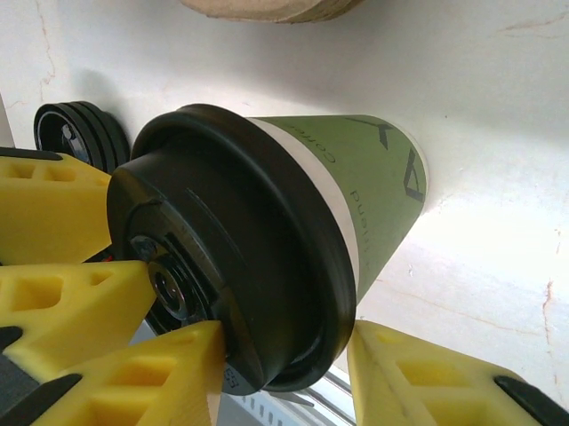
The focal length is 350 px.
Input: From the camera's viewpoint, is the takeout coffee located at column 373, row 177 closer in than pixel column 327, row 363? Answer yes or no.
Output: No
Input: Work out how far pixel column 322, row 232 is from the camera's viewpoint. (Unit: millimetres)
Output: 78 mm
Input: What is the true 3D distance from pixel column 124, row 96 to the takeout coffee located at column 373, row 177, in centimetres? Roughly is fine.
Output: 27 cm
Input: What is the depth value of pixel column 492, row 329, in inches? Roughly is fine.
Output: 7 in
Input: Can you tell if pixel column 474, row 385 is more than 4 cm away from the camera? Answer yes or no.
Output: Yes
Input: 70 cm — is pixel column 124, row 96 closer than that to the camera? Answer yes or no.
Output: Yes
